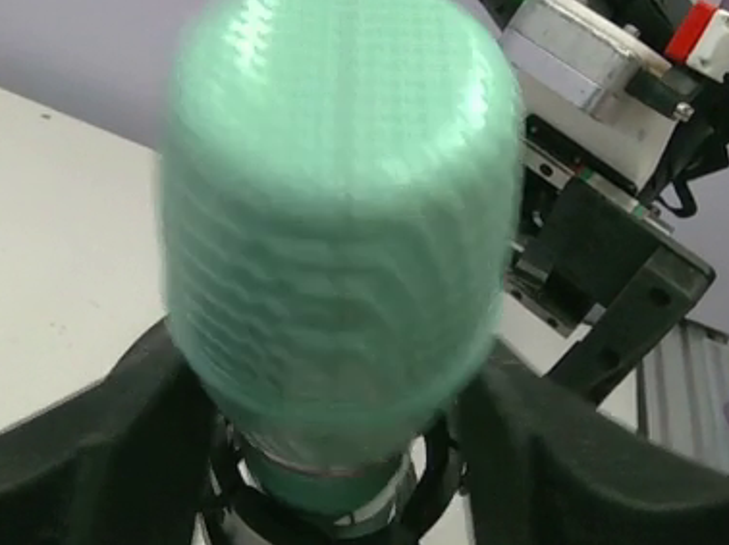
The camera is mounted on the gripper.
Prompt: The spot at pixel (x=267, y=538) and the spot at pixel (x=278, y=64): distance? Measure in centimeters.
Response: They're about 10.1cm apart.

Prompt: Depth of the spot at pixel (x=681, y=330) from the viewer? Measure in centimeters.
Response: About 72.4cm.

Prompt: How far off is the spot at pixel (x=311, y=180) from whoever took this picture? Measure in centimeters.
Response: It's about 7.2cm away.

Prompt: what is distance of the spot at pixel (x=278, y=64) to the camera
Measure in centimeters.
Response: 7.8cm from the camera.

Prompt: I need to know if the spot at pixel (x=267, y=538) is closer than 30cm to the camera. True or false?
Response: true

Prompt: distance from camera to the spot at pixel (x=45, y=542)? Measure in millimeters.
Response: Around 66mm.

